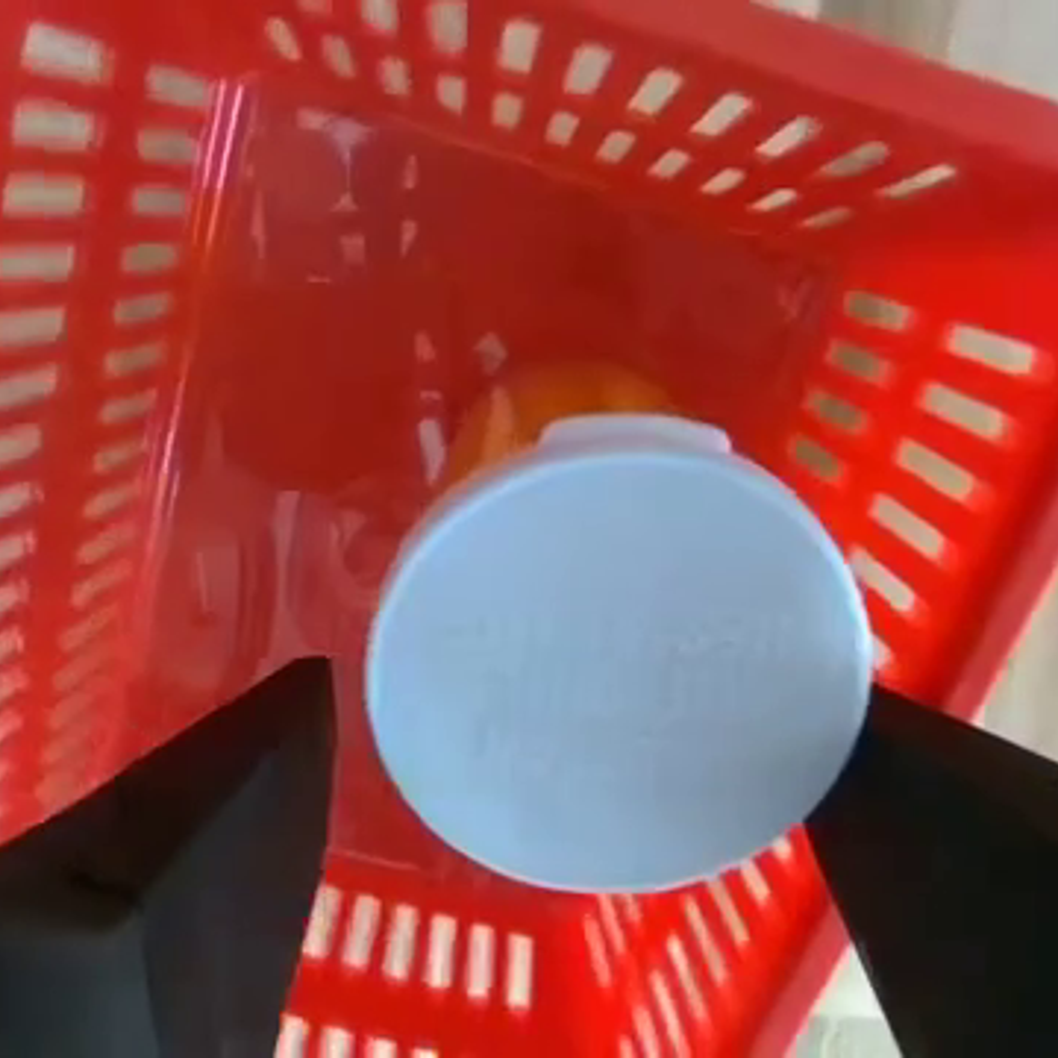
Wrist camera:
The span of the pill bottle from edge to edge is 0.043 meters.
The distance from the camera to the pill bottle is 0.080 meters.
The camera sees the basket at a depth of 0.099 meters.
